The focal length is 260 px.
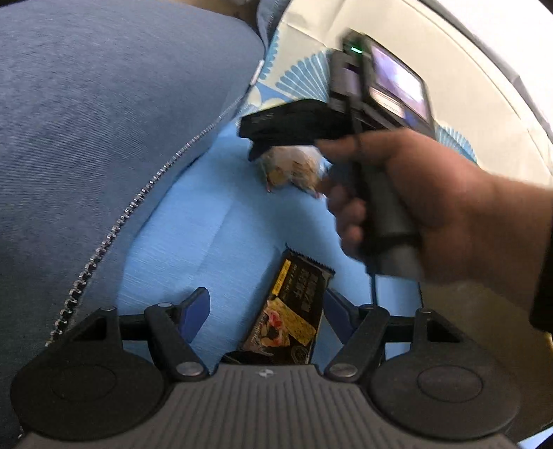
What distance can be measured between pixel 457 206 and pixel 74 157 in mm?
169

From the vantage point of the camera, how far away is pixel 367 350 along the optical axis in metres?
0.068

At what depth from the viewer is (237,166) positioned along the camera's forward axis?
0.309m

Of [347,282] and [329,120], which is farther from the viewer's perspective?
[347,282]

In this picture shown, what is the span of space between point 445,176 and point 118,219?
0.181 m

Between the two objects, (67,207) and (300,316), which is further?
(300,316)

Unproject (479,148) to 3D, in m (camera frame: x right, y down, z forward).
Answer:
(0.518, -0.196, 0.497)

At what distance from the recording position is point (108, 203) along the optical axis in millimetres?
116

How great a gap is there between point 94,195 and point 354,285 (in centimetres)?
22.9

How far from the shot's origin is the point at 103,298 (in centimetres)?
12.5

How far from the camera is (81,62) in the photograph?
0.213 feet

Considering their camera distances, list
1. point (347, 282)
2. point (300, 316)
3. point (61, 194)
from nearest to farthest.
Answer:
point (61, 194) → point (300, 316) → point (347, 282)

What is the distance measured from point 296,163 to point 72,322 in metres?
0.269

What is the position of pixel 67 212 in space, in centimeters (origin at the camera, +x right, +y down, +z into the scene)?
(-8.4, -0.5, 8.1)

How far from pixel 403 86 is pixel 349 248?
14.0 centimetres

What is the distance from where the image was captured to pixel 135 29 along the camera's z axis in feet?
0.311

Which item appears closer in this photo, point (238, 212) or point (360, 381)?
point (360, 381)

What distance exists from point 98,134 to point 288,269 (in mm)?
157

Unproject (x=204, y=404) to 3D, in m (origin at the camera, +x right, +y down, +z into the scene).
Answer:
(-0.015, 0.038, 0.044)

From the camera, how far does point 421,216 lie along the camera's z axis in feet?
0.406

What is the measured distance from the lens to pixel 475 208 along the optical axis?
10.0 cm

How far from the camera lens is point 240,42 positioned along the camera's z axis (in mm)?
274

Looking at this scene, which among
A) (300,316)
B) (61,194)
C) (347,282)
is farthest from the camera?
(347,282)
